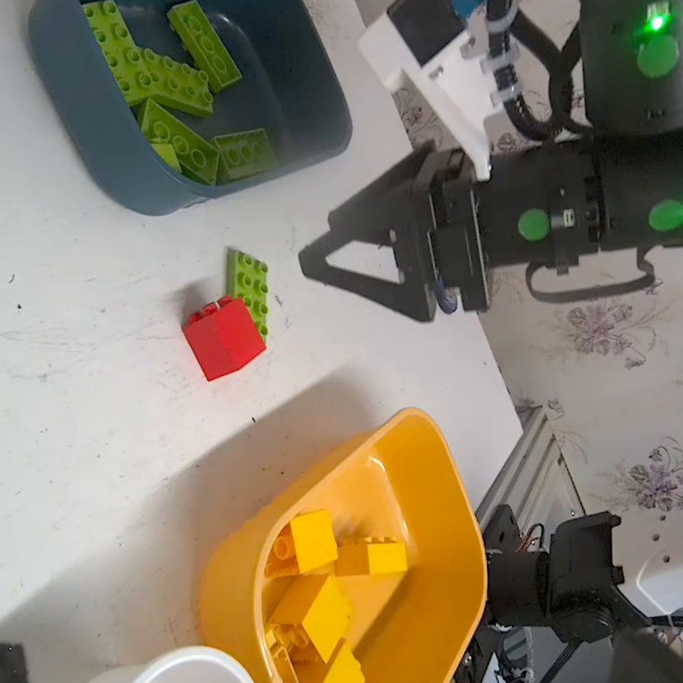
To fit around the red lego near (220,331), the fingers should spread 4.3 cm.
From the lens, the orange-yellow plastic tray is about 51.2 cm away.
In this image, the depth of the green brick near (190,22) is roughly 46.2 cm.
